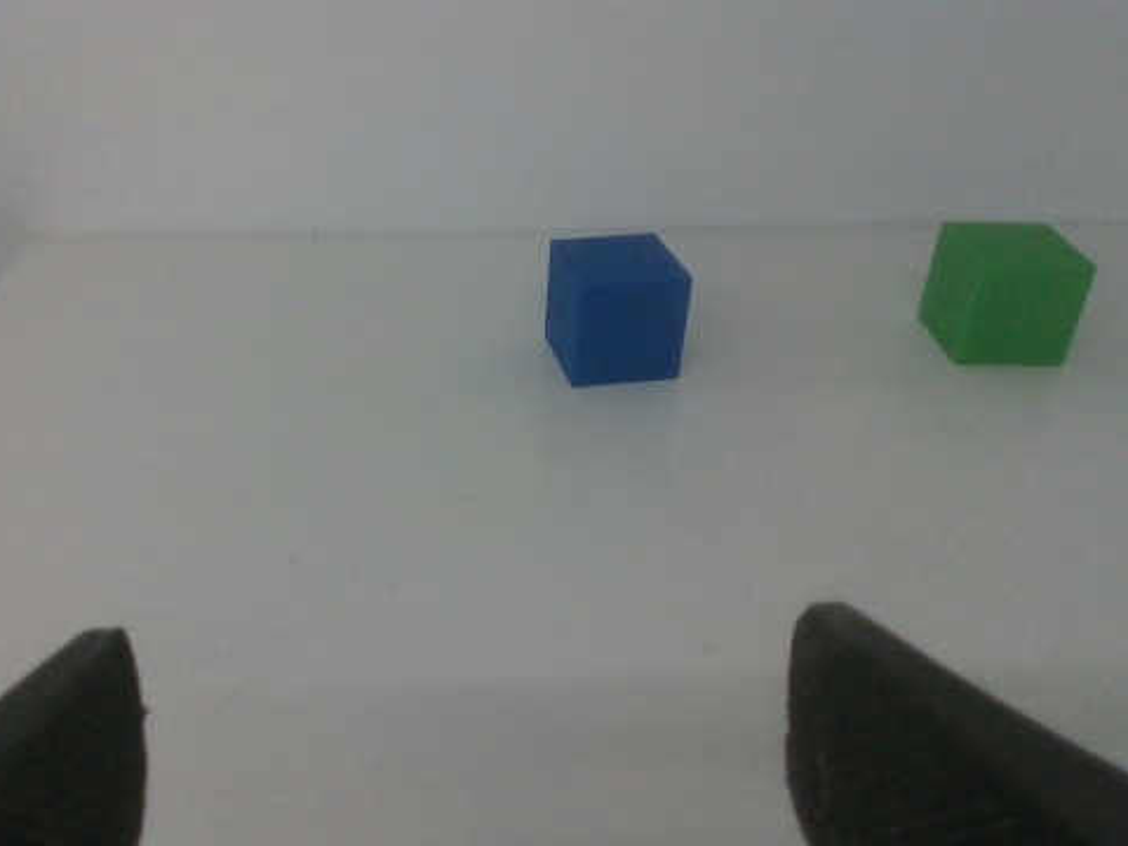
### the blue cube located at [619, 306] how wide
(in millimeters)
64 mm.

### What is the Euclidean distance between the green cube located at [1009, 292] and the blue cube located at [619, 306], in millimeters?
176 mm.

